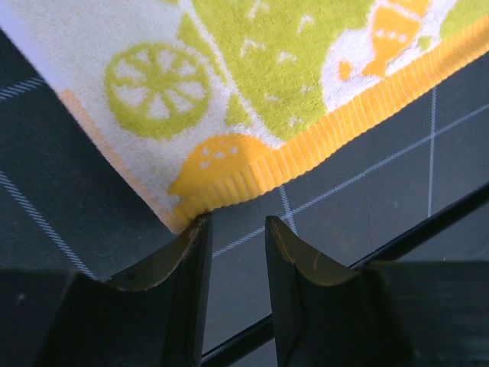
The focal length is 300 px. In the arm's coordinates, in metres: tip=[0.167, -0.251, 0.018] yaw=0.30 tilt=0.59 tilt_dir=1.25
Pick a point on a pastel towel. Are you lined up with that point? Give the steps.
Pastel towel: pixel (211, 99)
Spot straight below the gripper: (231, 212)
Offset right in the picture ≈ -0.012 m
Offset up in the picture ≈ 0.059 m
Picture right, in the arm's axes = (cos(yaw), sin(yaw)) = (cos(0.30), sin(0.30)) = (0.955, 0.296)
Picture up, in the arm's axes = (-sin(yaw), cos(yaw)) = (-0.296, 0.955)
Move = offset right × picture right + offset up × picture up = -0.012 × (0.955, 0.296) + 0.059 × (-0.296, 0.955) = (-0.029, 0.053) m
Target = tip + move = (0.167, -0.251) + (-0.029, 0.053) = (0.138, -0.198) m
Distance to move = √((-0.029)² + 0.053²) = 0.060 m
Lined up (within 0.02 m)? 0.060 ≥ 0.02, so no
